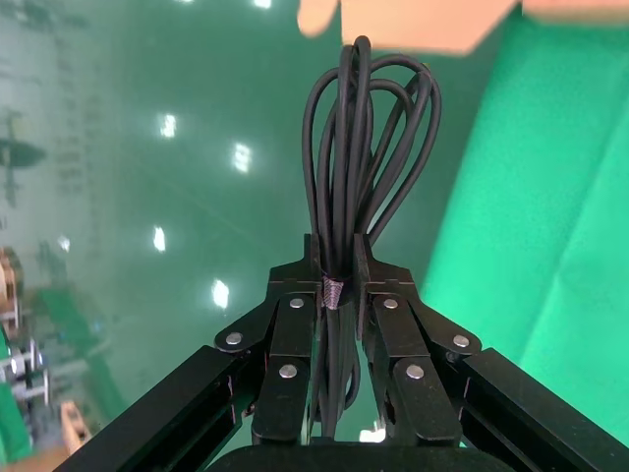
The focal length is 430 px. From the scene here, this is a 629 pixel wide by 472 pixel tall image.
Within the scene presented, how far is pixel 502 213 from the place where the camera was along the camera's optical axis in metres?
0.397

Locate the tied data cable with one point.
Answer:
[358, 158]

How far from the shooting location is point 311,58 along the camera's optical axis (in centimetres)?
50.5

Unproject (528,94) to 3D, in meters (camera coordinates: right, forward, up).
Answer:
(0.185, 0.369, 0.122)

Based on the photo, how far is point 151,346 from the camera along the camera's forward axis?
104.2 centimetres

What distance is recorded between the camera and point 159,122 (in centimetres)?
83.3

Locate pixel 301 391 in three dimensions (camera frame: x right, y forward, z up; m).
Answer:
(-0.003, 0.089, -0.033)

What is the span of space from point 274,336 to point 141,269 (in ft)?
3.281

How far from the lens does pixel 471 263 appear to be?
424mm

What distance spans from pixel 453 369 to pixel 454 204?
0.348m

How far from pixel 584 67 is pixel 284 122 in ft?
1.162

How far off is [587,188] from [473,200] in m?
0.096

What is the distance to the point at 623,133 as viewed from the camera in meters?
0.326

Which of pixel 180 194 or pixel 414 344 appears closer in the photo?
pixel 414 344

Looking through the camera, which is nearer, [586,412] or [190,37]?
[586,412]

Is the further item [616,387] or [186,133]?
[186,133]

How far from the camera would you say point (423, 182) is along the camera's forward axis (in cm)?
45.0

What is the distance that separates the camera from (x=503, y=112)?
1.262 ft
